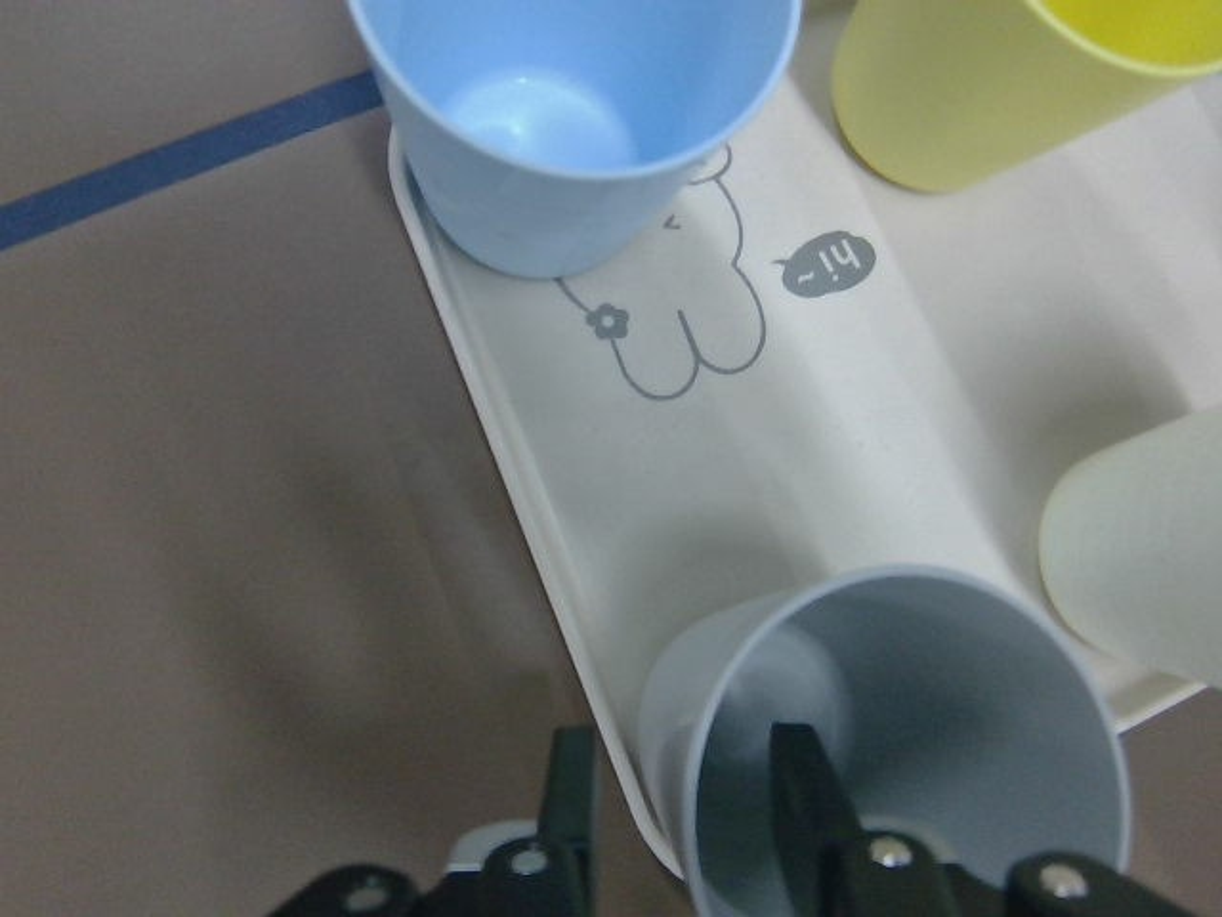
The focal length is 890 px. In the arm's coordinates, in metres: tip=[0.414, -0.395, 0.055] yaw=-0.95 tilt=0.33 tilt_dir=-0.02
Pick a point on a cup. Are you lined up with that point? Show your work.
Cup: at (951, 90)
Where the gripper would land: (652, 755)
Offset right in the picture ≈ 0.062 m
Offset up in the picture ≈ 0.140 m
Picture right, in the arm's axes = (cos(yaw), sin(yaw)) = (cos(-0.95), sin(-0.95)) = (0.582, -0.813)
Picture up, in the arm's axes = (-sin(yaw), cos(yaw)) = (0.813, 0.582)
Move = offset right × picture right + offset up × picture up = 0.062 × (0.582, -0.813) + 0.140 × (0.813, 0.582) = (0.150, 0.031) m
Target = tip + move = (0.414, -0.395) + (0.150, 0.031) = (0.564, -0.364) m
Distance to move = √(0.150² + 0.031²) = 0.153 m
Lined up (within 0.02 m)? 0.153 ≥ 0.02, so no
